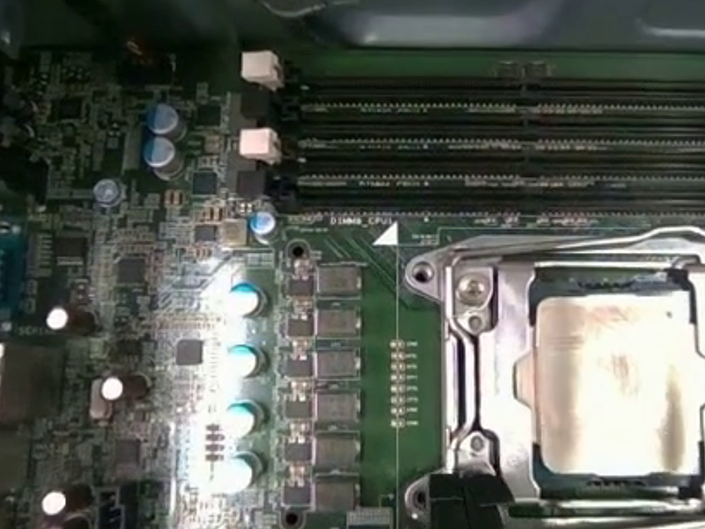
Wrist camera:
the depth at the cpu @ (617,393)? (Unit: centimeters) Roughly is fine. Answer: 16 centimeters from the camera.
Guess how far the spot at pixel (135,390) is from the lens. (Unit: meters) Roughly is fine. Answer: Roughly 0.17 meters from the viewpoint.
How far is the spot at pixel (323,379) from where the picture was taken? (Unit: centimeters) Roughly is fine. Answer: Approximately 17 centimeters.
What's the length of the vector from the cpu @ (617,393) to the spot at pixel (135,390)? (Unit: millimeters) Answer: roughly 117 millimeters
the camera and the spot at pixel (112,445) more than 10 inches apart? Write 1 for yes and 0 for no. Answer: 0
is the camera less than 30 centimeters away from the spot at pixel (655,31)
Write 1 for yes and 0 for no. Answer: 1
